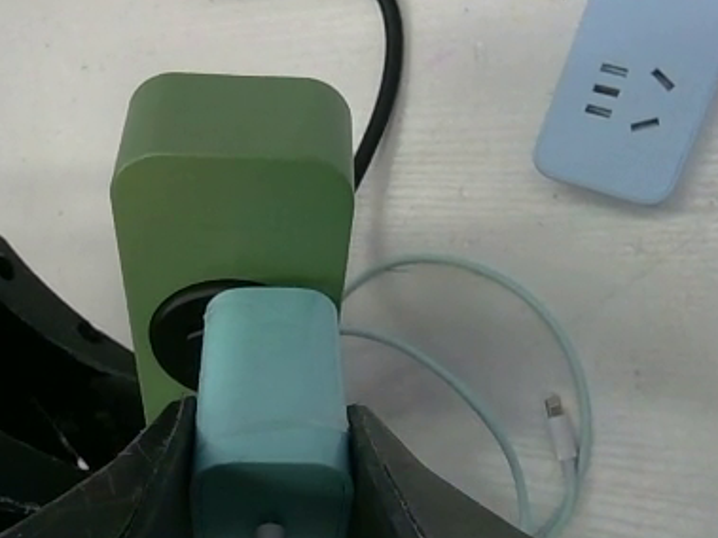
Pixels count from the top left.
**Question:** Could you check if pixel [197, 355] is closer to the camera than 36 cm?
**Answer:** yes

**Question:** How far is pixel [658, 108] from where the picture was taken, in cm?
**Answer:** around 23.8 cm

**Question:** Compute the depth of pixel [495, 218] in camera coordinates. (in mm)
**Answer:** around 288 mm

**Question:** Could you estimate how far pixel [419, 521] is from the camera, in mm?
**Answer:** around 87 mm

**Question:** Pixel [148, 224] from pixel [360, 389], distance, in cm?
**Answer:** around 18.3 cm

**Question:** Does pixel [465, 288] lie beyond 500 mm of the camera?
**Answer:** no

